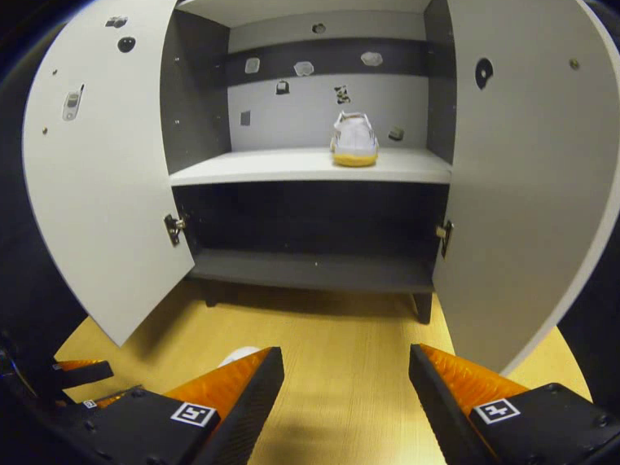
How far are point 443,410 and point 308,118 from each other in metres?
0.64

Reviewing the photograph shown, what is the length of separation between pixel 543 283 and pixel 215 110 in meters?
0.68

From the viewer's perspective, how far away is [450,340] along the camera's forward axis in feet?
1.31

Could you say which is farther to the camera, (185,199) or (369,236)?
(369,236)

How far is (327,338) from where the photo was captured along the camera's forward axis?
0.46 m

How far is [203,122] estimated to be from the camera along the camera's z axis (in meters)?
0.50

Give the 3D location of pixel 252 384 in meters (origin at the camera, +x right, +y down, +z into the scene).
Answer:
(-0.029, 0.079, 0.099)

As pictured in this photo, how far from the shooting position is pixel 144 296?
344 millimetres

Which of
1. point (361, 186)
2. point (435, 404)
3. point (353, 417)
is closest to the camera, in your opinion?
point (435, 404)

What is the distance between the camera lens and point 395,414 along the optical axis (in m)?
0.28

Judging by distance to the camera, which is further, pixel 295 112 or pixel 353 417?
pixel 295 112

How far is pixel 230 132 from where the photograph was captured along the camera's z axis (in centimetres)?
62.5

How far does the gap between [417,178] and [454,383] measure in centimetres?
30.2

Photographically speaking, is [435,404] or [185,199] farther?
[185,199]

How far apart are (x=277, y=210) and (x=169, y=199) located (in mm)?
348

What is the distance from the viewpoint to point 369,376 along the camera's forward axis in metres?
0.36

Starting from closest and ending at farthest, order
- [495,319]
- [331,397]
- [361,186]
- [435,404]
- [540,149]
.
[435,404]
[540,149]
[495,319]
[331,397]
[361,186]

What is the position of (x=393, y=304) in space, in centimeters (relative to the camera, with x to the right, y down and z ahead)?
(17.8, 17.9, 51.9)

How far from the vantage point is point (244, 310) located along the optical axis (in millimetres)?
538

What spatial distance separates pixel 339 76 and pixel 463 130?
39.2 cm

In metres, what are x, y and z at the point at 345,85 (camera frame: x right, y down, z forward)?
(0.070, -0.391, 0.510)

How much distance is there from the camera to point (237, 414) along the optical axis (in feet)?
0.24

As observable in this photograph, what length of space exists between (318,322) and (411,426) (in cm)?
29.7
